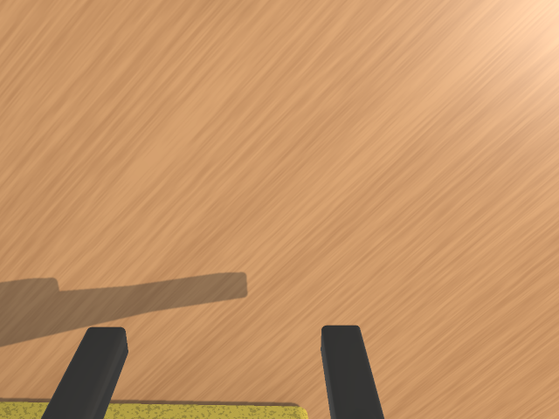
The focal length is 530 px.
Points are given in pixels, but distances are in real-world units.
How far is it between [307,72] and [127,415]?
106 millimetres

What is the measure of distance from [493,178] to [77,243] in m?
0.109

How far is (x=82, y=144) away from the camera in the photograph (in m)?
0.128

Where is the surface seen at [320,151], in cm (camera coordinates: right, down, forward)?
(1.0, -1.4, 13.3)

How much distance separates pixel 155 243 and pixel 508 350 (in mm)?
108

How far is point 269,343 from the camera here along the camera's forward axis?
0.152 m

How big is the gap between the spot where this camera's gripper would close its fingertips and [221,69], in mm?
62

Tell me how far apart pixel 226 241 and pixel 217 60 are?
46 millimetres

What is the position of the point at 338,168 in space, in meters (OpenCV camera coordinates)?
(0.015, -0.010, 0.135)

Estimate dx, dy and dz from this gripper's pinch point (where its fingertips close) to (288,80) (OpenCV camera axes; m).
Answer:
(0.014, -0.059, 0.009)

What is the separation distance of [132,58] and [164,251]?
0.049 meters

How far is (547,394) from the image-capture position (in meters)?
0.167

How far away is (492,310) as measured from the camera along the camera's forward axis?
15.4 centimetres

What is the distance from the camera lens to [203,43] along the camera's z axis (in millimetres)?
121

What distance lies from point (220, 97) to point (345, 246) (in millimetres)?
51

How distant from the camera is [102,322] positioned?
0.146 meters

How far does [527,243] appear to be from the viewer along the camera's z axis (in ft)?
0.482

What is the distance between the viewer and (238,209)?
0.137 m

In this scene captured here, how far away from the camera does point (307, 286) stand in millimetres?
147

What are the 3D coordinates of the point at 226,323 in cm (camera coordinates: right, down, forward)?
(-1.5, 3.2, 14.9)
